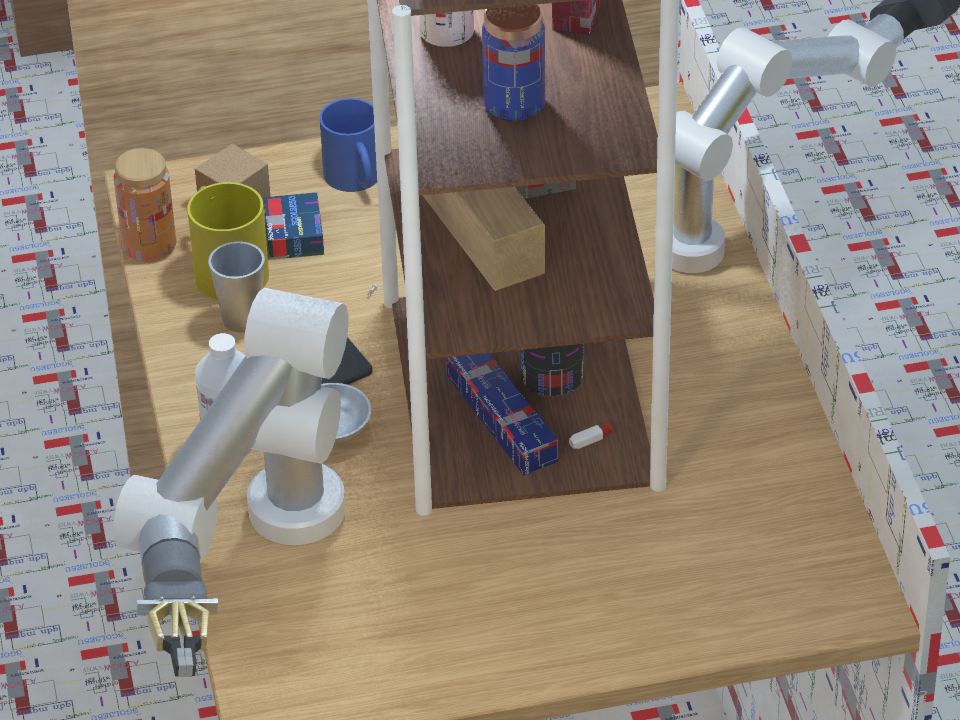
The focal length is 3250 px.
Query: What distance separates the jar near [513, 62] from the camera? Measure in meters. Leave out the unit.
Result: 3.41
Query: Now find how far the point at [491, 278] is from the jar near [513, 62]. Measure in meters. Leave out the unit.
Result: 0.30
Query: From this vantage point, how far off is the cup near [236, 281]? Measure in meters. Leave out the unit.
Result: 3.87
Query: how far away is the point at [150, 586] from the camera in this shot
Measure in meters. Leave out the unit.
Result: 3.51
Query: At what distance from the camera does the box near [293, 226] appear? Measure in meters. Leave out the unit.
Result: 4.03
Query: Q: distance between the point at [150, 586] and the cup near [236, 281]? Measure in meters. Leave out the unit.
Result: 0.50
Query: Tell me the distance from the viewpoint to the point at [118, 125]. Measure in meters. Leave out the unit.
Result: 4.29
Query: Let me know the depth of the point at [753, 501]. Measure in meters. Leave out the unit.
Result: 3.71
